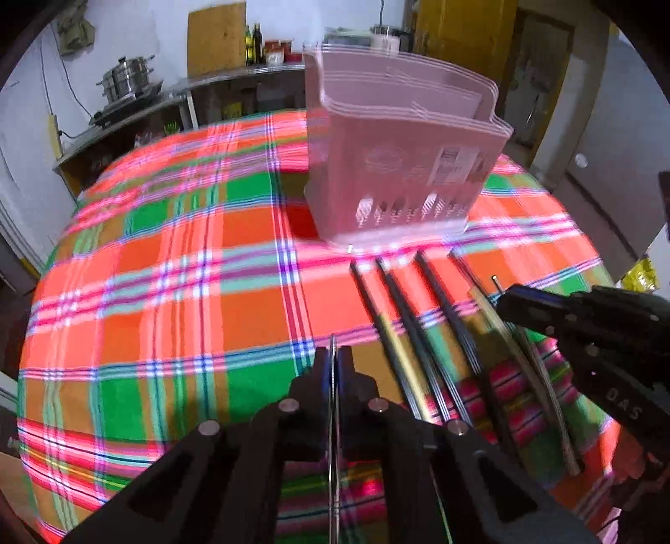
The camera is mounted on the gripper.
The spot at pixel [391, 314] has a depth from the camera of 17 cm.
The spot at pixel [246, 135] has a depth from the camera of 34 cm.
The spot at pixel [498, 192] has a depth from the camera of 26 cm.
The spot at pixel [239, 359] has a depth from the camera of 15 cm.
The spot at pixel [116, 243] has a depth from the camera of 19 cm.
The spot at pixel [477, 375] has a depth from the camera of 14 cm.
